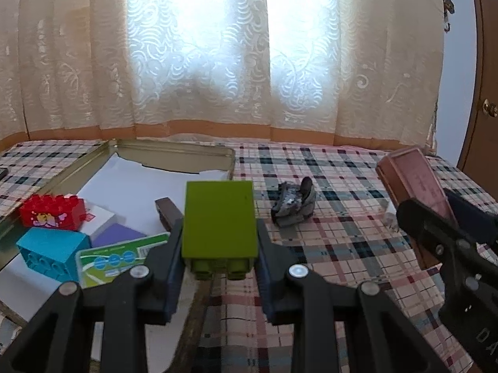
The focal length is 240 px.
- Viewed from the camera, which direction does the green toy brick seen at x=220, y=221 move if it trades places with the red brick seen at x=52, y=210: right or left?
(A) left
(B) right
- A
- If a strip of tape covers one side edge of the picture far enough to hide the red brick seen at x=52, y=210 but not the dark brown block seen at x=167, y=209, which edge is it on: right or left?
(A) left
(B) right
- A
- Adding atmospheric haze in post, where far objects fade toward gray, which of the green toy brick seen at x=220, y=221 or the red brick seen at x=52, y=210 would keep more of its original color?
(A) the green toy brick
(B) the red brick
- A
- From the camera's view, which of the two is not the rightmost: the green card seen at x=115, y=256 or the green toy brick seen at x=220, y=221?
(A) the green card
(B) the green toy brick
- A
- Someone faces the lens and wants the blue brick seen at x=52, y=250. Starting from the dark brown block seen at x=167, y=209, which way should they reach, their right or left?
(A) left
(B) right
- B
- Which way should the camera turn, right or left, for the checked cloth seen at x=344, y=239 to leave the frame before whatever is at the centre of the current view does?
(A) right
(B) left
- B
